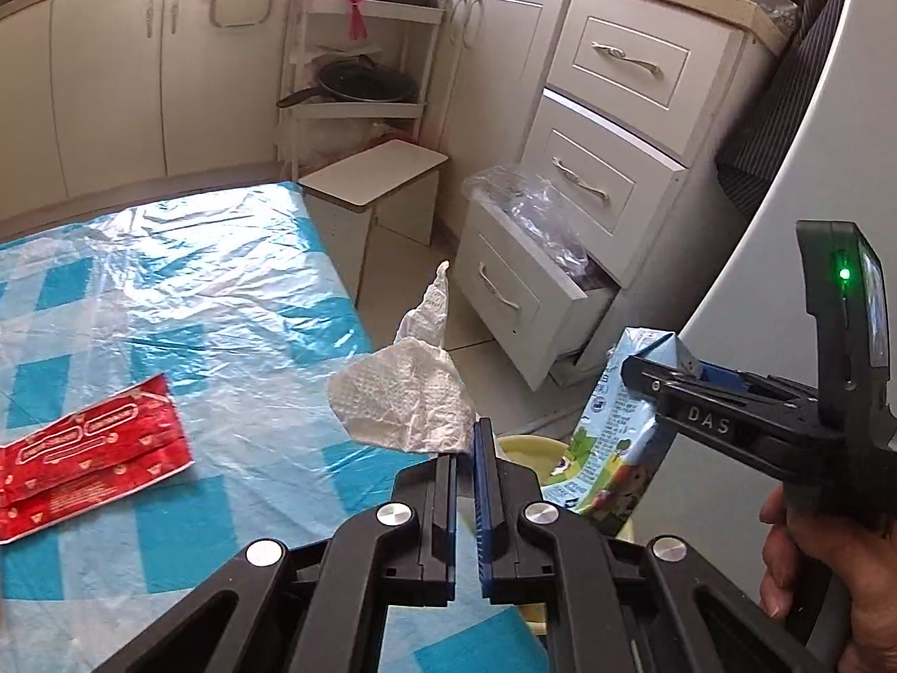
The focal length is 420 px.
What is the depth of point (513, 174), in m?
0.712
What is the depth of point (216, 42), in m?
0.806
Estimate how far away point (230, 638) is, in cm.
4.2
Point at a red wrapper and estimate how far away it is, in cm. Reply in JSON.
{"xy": [112, 449], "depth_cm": 16.3}
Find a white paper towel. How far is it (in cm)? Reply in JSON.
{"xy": [401, 397], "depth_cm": 13.0}
